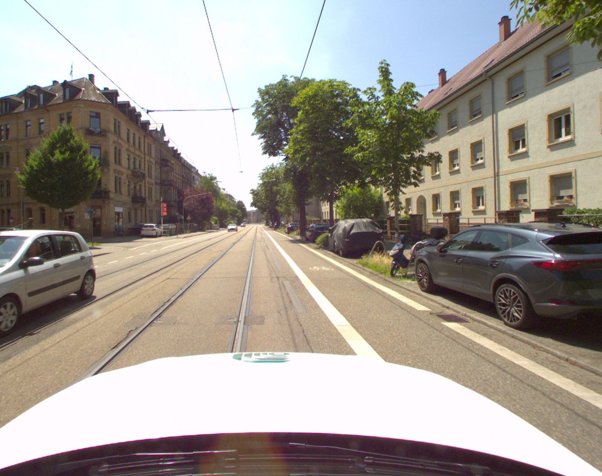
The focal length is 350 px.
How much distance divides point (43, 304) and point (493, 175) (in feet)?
80.4

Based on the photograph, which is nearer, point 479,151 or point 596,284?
point 596,284

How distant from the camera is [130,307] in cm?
621

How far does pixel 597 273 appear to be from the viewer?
509 centimetres

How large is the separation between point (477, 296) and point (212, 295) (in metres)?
4.91

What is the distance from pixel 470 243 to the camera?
22.4 ft

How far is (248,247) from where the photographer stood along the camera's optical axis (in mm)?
21551

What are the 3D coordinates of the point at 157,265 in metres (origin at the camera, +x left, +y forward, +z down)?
(5.47, 12.66, 1.04)

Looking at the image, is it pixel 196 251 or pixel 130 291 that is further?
pixel 196 251

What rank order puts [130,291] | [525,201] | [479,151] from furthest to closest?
1. [479,151]
2. [525,201]
3. [130,291]

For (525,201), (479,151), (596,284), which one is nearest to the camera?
(596,284)

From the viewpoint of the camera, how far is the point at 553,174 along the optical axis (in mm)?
18985

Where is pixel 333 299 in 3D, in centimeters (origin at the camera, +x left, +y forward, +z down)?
(-59, 729, 120)

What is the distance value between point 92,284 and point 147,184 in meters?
49.8

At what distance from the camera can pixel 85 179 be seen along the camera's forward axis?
24.0m

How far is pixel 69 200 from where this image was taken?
24.6 metres

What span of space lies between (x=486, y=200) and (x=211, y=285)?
21099 millimetres

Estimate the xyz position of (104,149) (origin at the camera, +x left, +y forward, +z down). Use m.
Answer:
(22.98, 37.46, -10.07)

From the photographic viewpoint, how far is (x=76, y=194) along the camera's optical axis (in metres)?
23.4

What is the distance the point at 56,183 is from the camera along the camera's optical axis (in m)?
22.5

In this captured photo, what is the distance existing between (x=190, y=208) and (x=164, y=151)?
11.7 m

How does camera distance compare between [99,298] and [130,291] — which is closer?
[99,298]

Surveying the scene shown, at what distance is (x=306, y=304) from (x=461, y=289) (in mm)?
2814
